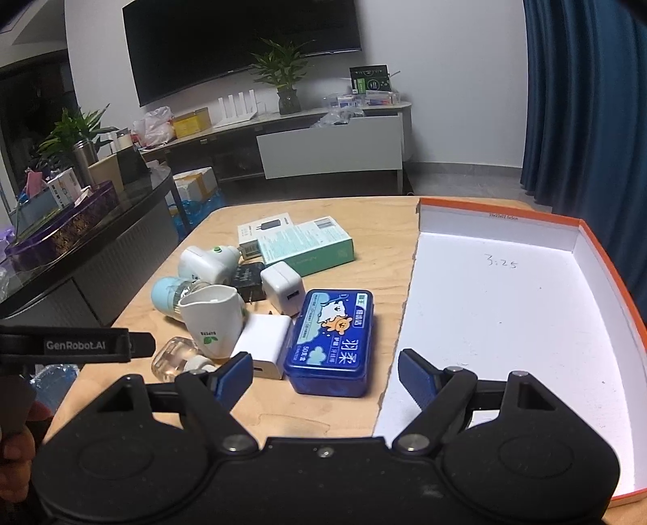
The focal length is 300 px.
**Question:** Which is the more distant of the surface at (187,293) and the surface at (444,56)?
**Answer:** The surface at (444,56).

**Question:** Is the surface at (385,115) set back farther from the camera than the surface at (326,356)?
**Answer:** Yes.

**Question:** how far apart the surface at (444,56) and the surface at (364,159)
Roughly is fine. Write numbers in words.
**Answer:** Eighty centimetres.

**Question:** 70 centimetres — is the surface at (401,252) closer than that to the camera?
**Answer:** Yes.

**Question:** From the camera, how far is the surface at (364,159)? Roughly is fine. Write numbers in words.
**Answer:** One hundred seventeen centimetres.

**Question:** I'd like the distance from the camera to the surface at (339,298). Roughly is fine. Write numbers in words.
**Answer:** Twenty-five centimetres.

